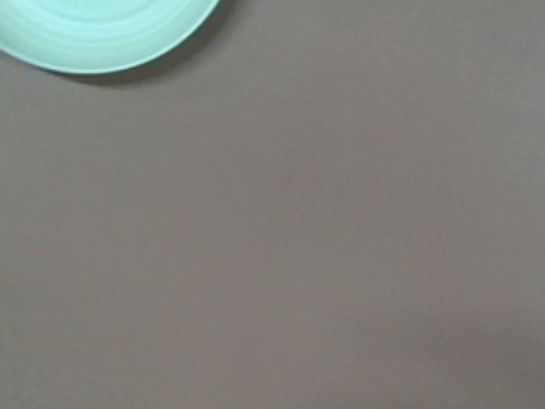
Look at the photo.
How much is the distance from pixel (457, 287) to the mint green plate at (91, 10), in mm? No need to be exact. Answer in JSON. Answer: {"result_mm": 345}
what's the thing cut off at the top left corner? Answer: It looks like a mint green plate, only partly in view.
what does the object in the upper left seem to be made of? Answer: Probably plastic, hard to be sure
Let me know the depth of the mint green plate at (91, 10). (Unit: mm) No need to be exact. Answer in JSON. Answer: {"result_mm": 545}
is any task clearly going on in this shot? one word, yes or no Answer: No
